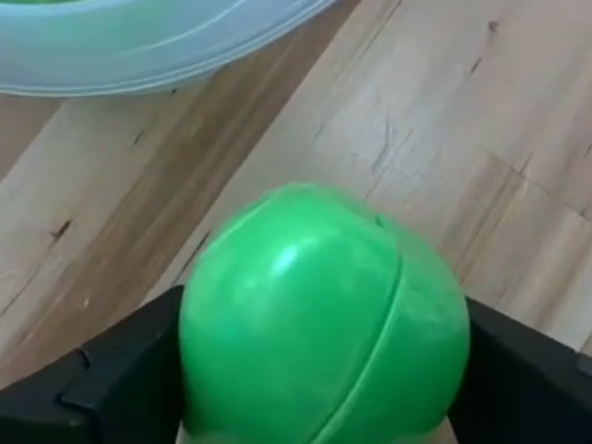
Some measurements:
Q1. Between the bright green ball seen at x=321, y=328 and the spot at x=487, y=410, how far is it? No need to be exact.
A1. 33mm

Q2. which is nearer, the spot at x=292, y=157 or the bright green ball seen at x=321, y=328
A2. the bright green ball seen at x=321, y=328

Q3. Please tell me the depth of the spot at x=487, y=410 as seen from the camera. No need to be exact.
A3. 83mm

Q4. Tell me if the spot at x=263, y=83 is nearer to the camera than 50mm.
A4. nope

